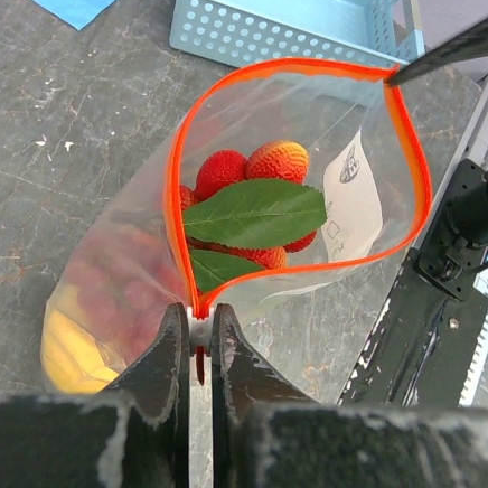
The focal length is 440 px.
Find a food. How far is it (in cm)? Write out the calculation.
Location: (281, 159)
Opposite edges: (249, 158), (307, 163)
Size in pixels = √((307 − 249)² + (163 − 158)²) = 58 px
Physical size ≈ 3.3 cm
Depth = focal length × physical size / size in pixels = 440 × 3.3 / 58 = 25.0 cm
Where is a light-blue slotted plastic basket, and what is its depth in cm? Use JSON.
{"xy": [236, 26], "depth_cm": 45.8}
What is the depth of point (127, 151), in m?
0.435
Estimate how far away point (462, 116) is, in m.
0.613
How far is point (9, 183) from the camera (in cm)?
38.9
